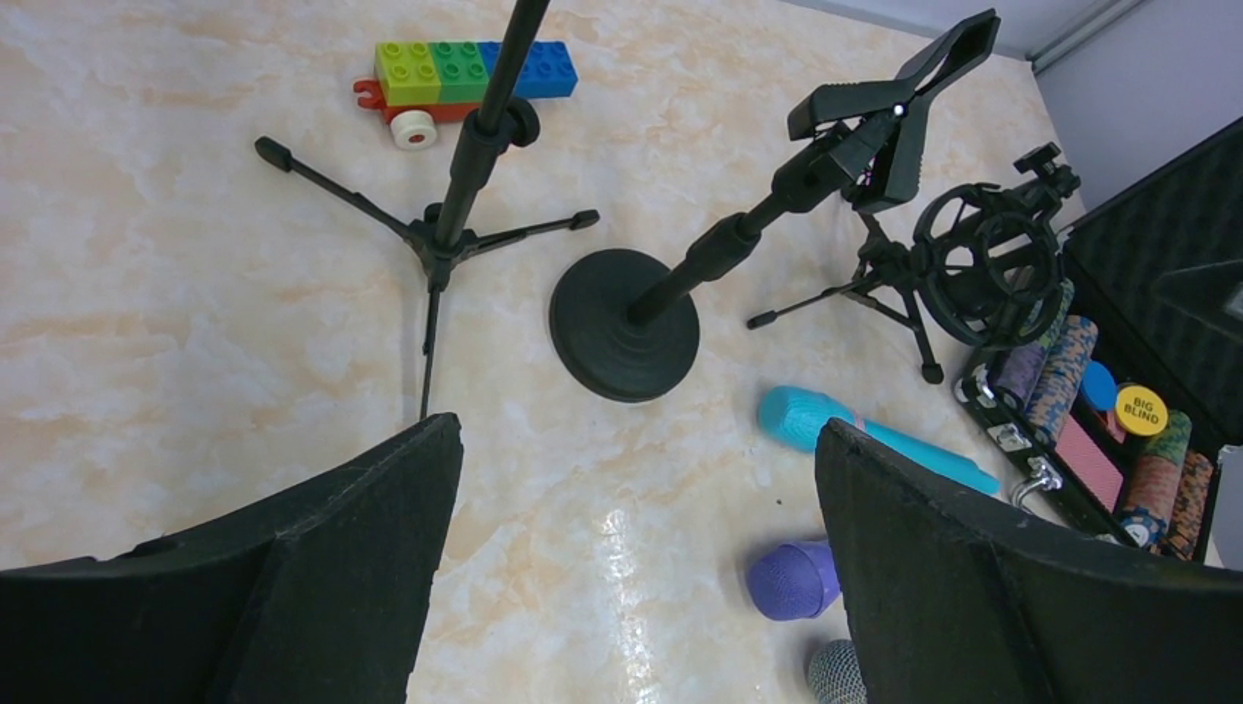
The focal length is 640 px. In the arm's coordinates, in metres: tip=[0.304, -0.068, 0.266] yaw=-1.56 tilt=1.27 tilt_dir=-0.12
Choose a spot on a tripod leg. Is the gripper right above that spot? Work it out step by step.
Tripod leg: pixel (273, 153)
Going straight down, the gripper lands at: (460, 533)
Gap right in the image ≈ -0.135 m
Gap up in the image ≈ 0.208 m
Image right, in the arm's axes = (cos(yaw), sin(yaw)) = (cos(-1.56), sin(-1.56)) = (0.011, -1.000)
Image up, in the arm's axes = (-sin(yaw), cos(yaw)) = (1.000, 0.011)
Move = gap right × image right + gap up × image up = -0.135 × (0.011, -1.000) + 0.208 × (1.000, 0.011) = (0.207, 0.137) m
New position = tip + move = (0.304, -0.068) + (0.207, 0.137) = (0.511, 0.069) m
Length of the move = √(0.207² + 0.137²) = 0.248 m
Lined up (within 0.02 m)? 0.248 ≥ 0.02, so no
